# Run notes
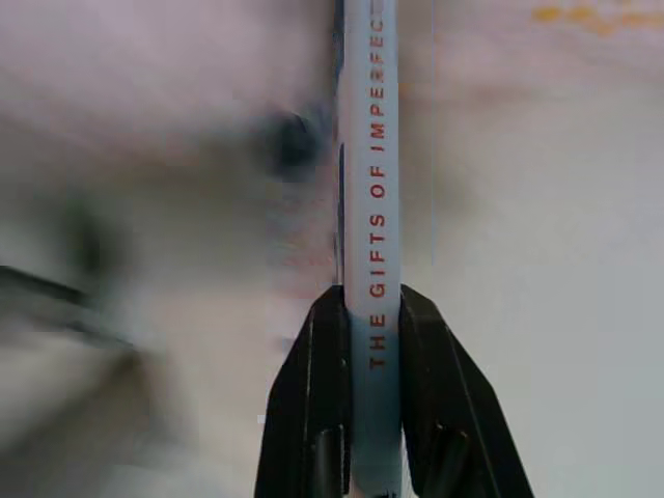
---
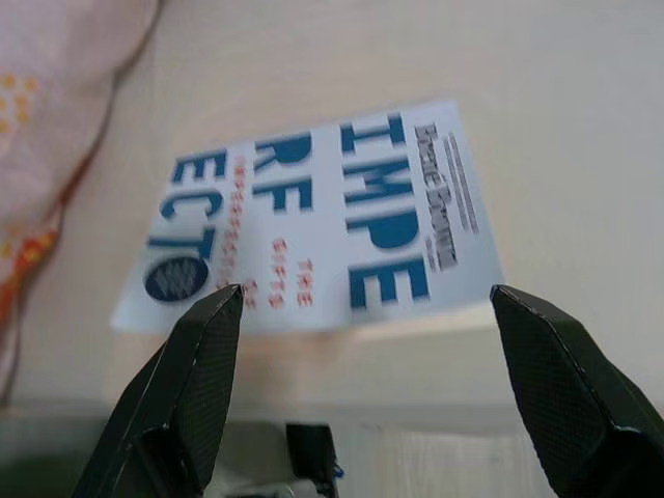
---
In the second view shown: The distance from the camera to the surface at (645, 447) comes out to 0.063 m.
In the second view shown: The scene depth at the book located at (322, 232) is 0.261 m.
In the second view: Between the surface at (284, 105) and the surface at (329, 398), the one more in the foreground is the surface at (329, 398).
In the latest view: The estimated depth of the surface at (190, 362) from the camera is 0.077 m.
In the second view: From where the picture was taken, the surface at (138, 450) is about 0.064 m away.
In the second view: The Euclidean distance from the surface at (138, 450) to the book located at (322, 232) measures 0.201 m.
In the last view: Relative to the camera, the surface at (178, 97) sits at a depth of 0.306 m.
